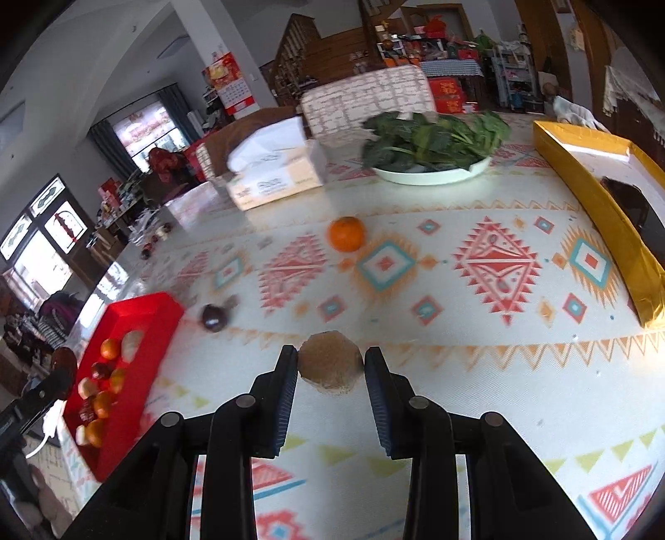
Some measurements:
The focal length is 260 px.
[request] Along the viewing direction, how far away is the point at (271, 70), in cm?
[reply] 223.0
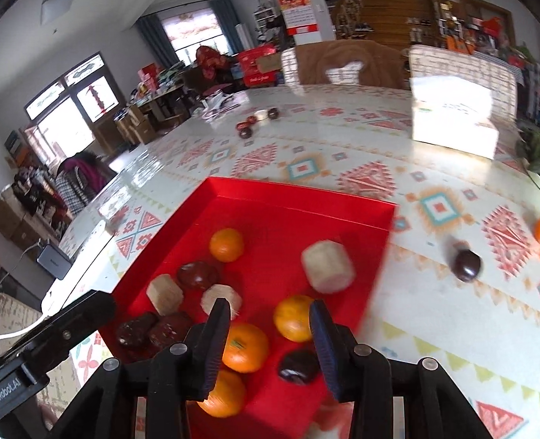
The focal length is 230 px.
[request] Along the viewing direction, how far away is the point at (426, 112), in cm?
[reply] 25.2
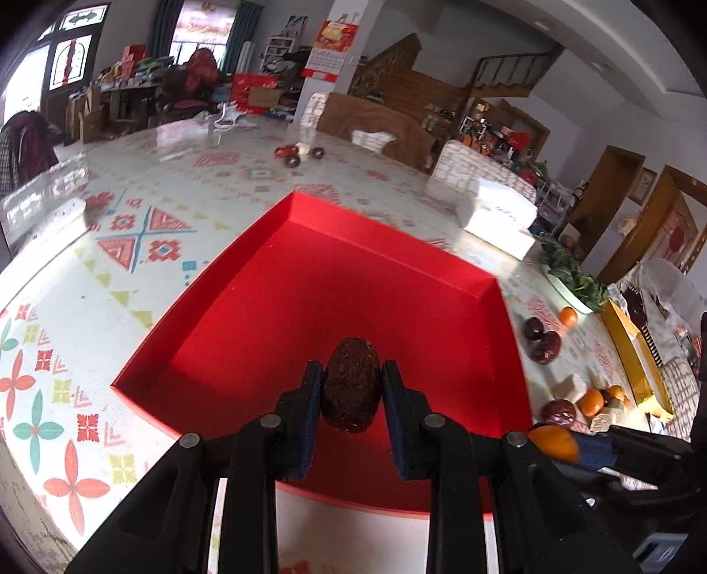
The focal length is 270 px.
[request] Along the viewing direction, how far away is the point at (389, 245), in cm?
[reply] 27.2
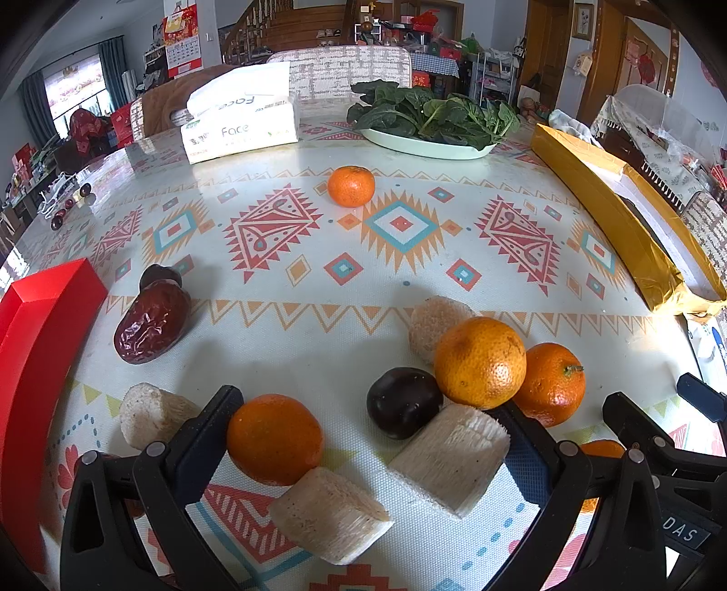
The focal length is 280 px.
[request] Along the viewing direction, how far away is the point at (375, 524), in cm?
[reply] 6.2
